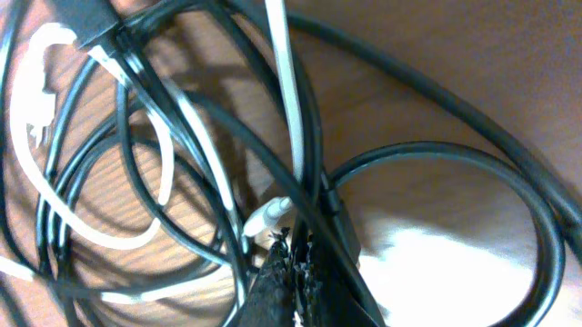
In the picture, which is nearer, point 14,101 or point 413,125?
point 413,125

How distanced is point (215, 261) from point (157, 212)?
0.031 m

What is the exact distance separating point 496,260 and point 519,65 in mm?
60

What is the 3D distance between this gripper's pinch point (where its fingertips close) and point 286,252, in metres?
0.012

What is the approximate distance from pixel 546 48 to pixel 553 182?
0.037 m

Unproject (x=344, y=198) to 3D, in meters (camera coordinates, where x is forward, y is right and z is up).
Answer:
(0.104, 0.020, -0.013)

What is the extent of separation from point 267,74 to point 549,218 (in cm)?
9.5

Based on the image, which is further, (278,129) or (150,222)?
(150,222)

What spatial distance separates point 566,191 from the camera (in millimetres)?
83

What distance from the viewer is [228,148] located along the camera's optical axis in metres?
0.117

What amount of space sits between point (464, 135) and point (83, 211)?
0.558 ft

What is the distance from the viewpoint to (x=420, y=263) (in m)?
0.101

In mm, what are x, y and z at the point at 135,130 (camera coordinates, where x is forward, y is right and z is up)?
(126, -65, 14)

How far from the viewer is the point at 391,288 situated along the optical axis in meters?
0.106

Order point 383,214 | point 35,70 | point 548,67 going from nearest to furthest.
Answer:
1. point 548,67
2. point 383,214
3. point 35,70

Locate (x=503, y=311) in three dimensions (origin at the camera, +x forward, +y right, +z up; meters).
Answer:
(0.096, 0.071, -0.049)

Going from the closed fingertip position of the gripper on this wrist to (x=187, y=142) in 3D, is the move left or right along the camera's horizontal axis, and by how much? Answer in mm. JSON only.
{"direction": "left", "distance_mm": 36}

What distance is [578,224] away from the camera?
3.24 inches

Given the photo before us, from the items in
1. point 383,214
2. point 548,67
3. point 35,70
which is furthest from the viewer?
point 35,70

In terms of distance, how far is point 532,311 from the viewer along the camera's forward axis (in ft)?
0.304

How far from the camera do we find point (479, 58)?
8.2 cm

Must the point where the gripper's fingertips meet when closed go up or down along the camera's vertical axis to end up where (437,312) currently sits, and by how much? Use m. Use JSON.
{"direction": "down", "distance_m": 0.018}

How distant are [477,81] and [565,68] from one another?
0.78 inches

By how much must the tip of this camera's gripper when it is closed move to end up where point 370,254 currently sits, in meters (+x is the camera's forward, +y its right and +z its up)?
(0.011, 0.030, 0.002)

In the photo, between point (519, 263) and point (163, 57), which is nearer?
point (519, 263)

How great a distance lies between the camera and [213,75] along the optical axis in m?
0.111

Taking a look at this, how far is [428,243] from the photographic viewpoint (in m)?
0.099
